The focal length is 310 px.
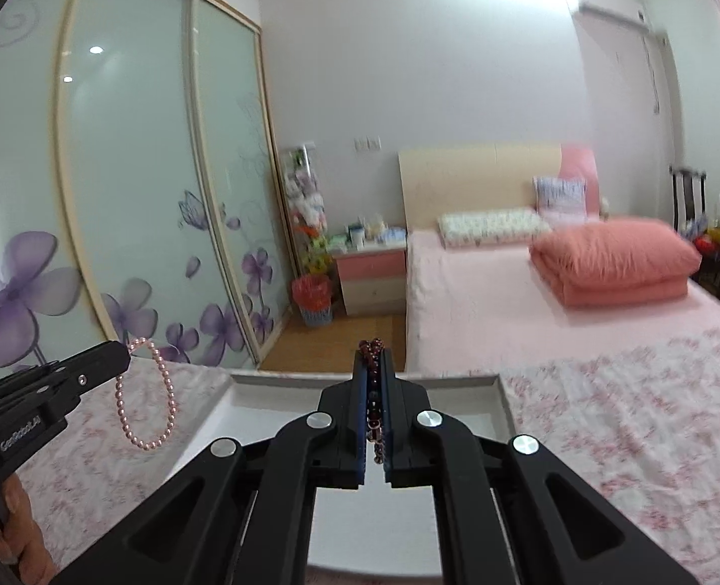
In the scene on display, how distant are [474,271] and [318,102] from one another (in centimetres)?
158.9

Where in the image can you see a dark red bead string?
[374,407]

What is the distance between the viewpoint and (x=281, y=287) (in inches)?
83.74

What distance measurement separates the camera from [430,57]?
162.9cm

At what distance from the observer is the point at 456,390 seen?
30.7 cm

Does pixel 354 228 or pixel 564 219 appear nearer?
pixel 564 219

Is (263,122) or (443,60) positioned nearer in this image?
(443,60)

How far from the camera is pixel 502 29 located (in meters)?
1.419

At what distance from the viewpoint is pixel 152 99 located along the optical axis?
2.977 feet

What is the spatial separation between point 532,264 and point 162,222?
1.674 metres

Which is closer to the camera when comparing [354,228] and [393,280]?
[393,280]

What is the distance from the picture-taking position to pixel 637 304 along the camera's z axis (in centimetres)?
82.6

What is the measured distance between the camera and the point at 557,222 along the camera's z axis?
158.1cm

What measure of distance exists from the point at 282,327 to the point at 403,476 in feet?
6.793

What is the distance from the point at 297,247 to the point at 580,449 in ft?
7.097

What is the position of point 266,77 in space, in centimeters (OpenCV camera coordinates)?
(-71.8, -158.9, 183.0)

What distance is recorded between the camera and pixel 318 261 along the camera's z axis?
2100 millimetres

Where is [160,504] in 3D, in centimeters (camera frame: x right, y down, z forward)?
(-4.5, 4.8, 4.6)
